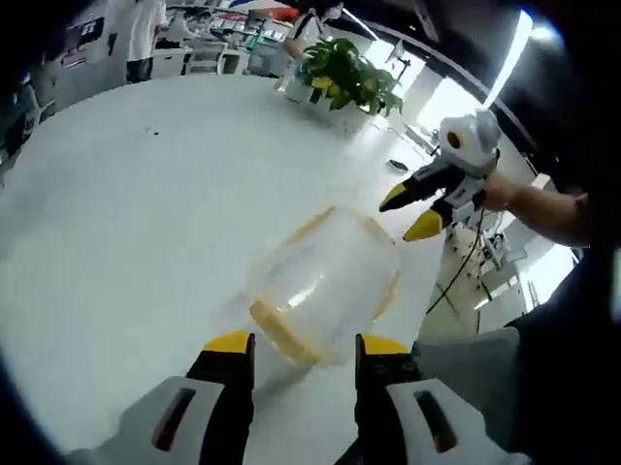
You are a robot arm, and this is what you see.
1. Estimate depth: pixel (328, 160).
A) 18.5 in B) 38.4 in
A
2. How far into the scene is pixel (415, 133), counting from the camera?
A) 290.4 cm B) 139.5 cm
A
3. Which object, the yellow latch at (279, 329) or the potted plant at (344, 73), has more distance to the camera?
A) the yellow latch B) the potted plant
B
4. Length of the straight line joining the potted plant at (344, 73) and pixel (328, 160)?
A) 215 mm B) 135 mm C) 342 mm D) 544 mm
C
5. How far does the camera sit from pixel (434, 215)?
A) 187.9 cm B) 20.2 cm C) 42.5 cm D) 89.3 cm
B
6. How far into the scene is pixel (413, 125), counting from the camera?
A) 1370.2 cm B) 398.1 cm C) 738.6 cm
B
